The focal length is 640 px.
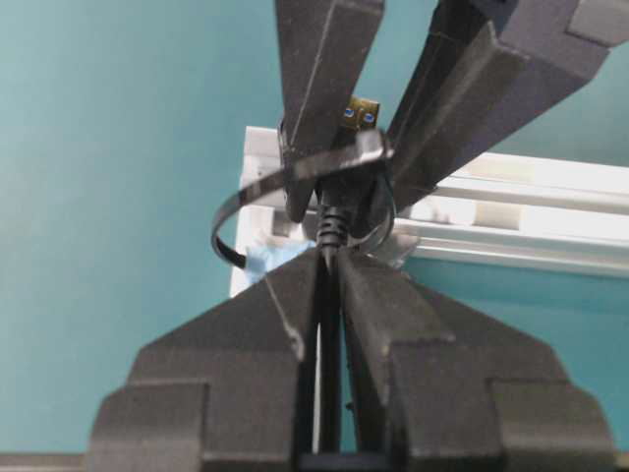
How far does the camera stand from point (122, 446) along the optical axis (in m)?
0.065

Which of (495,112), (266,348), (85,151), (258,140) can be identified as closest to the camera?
(266,348)

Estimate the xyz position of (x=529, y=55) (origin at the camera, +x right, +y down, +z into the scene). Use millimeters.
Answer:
(36, -31, 105)

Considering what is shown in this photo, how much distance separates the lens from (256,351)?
0.076 m

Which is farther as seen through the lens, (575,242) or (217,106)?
(217,106)

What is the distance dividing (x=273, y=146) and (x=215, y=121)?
0.041 m

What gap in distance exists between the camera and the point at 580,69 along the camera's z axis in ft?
0.346

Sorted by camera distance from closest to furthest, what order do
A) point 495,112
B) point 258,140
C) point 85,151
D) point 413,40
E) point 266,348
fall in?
point 266,348
point 495,112
point 258,140
point 85,151
point 413,40

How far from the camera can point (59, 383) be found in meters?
0.195

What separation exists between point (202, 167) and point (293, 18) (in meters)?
0.128

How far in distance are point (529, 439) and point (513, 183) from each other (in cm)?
15.5

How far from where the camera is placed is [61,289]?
0.674ft

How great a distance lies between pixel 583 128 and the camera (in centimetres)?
25.0

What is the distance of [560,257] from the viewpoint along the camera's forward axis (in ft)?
0.698

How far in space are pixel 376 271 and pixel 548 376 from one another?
0.053 m

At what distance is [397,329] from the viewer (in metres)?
0.085

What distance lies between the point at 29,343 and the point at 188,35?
0.419 feet

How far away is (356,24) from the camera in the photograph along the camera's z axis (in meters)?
0.101

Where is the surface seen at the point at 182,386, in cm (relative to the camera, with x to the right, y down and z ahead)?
(-1.4, 1.6, 7.1)

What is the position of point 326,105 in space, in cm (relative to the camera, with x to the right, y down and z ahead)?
(0.3, -2.6, 12.1)

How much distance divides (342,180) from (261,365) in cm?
9.2

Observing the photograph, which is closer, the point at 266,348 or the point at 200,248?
the point at 266,348
